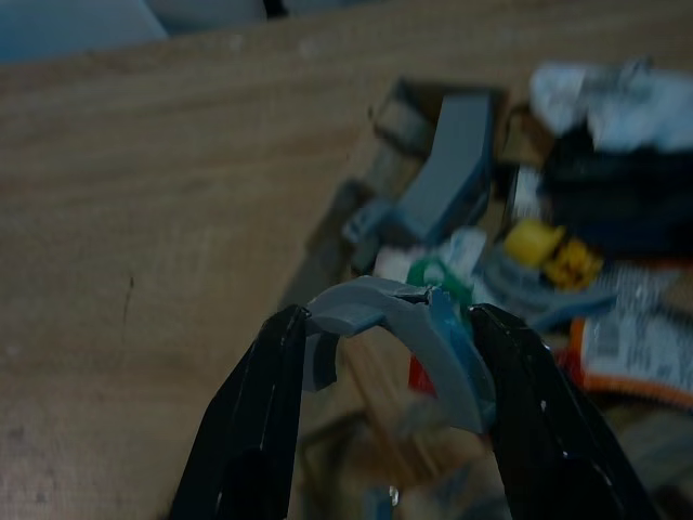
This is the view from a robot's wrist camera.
how far away is the curved grey scrap at pixel (404, 324) from pixel (290, 438)
I need it in cm.
Answer:
3.2 cm
What's the spatial distance between pixel (443, 24) and pixel (622, 198)? I need it in cm.
Answer:
29.6 cm
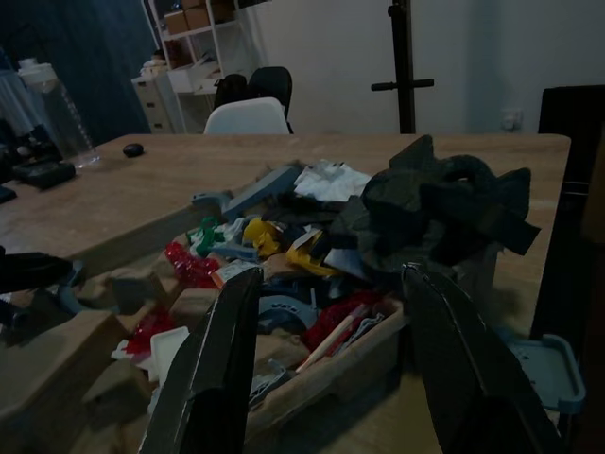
how far away is the black wad at pixel (443, 202) from pixel (80, 210)
I need it in cm.
Answer:
66.4 cm
What's the spatial distance between pixel (277, 375) and pixel (267, 120)? I need it in cm.
Answer:
92.5 cm
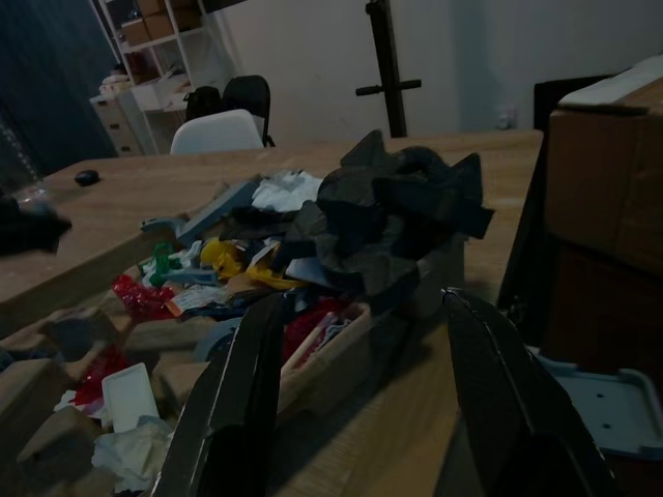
how far away is pixel (307, 274) from pixel (632, 84)
I need it in cm.
Answer:
23.2 cm
What's the spatial distance between pixel (300, 195) and pixel (177, 292)? I need it in cm.
Answer:
12.1 cm
